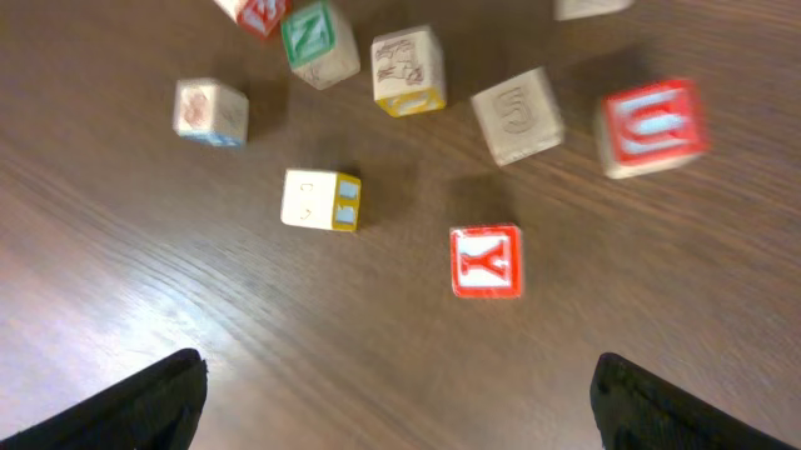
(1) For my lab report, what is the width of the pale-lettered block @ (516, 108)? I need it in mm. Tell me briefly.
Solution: Best guess: 33 mm.
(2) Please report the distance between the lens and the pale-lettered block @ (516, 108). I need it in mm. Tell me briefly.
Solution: It's roughly 181 mm from the lens.
